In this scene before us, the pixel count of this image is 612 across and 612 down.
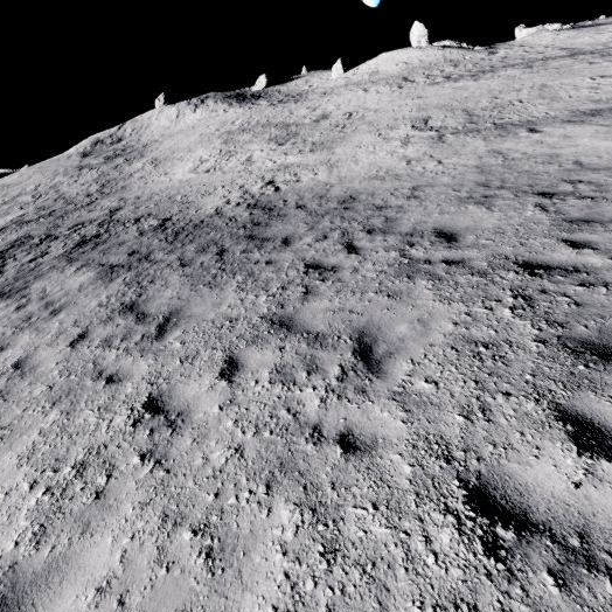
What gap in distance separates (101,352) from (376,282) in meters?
5.04

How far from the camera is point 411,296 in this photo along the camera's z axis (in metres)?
5.71

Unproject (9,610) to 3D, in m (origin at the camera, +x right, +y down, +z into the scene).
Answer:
(-2.37, 2.45, 3.23)

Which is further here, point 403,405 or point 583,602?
point 403,405

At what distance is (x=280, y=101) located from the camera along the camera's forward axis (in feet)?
174

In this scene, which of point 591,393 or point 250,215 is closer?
point 591,393

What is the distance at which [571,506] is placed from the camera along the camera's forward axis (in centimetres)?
255

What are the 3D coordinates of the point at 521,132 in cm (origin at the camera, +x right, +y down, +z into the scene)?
(891, -717, 1471)

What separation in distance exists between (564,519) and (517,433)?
0.75 meters

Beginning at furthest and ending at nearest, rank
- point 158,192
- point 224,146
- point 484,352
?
point 224,146, point 158,192, point 484,352

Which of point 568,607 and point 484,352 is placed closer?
point 568,607

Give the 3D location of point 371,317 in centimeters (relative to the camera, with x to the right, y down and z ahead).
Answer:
(99, 16, 548)

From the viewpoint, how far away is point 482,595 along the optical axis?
7.52 feet

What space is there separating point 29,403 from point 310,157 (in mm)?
20461

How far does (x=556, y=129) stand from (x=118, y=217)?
20.7 meters

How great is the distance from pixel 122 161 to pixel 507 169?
43.0m

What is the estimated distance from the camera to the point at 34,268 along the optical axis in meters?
14.2

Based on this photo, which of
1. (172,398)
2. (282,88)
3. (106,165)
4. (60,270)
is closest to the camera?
(172,398)

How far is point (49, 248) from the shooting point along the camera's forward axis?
16.9 m

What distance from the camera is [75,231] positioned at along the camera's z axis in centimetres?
1919

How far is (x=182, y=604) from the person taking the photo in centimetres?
282

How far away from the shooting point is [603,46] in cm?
2568

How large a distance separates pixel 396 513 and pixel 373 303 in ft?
11.1
